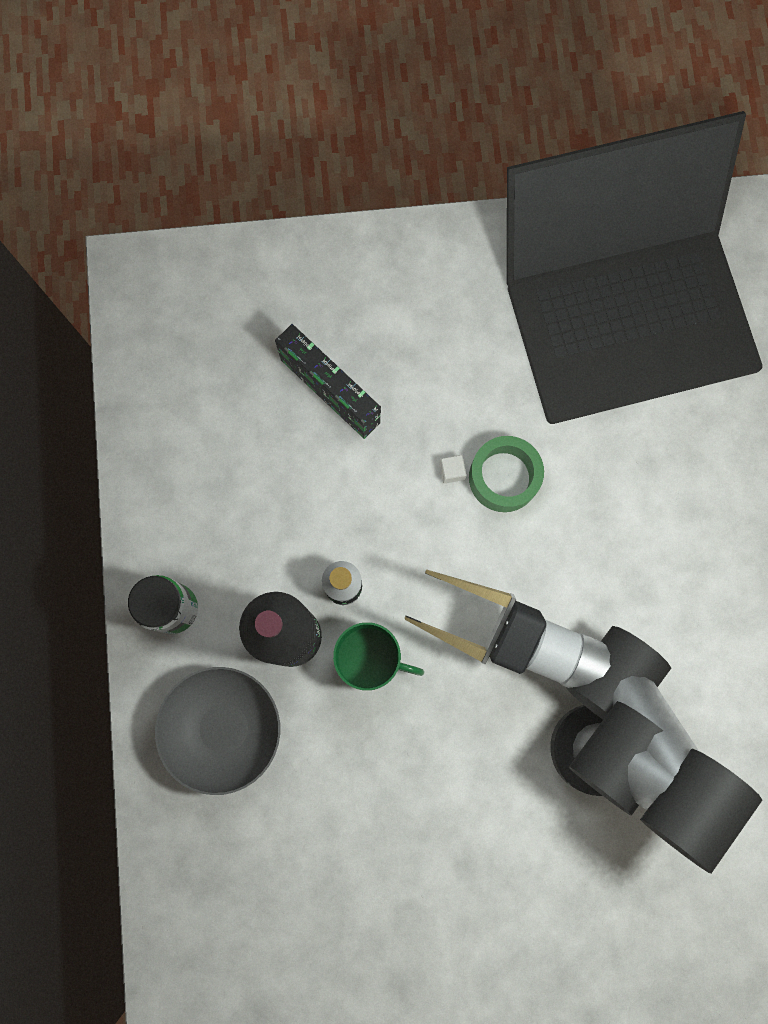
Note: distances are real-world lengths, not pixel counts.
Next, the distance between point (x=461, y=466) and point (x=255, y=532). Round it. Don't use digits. One foot.
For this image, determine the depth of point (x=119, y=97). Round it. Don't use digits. Eight feet.
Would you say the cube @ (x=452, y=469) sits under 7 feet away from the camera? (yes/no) Yes.
